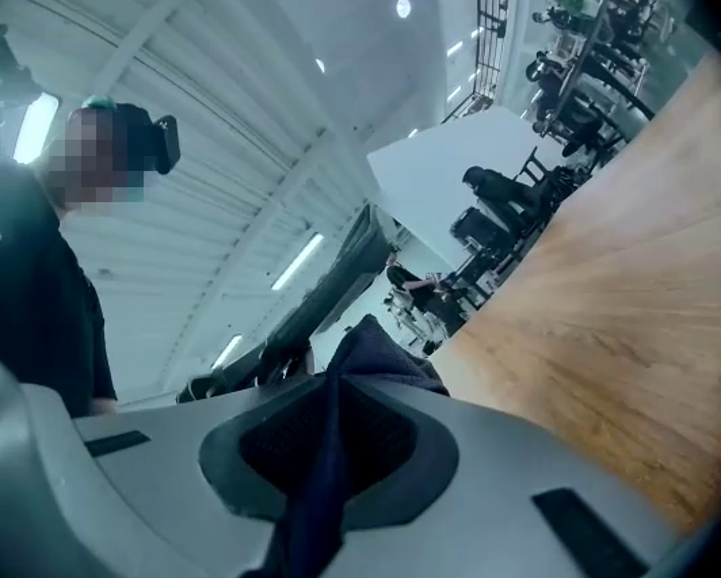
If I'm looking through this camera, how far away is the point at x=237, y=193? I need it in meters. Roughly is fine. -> Approx. 1.74 m.
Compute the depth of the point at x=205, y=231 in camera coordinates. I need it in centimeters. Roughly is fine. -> Approx. 175 cm.
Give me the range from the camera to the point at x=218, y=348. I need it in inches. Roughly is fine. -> Approx. 137 in.
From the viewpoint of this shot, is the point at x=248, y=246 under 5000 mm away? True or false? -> True.
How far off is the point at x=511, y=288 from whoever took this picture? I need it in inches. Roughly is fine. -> Approx. 24 in.
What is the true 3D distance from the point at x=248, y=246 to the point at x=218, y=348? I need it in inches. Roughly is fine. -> Approx. 104 in.
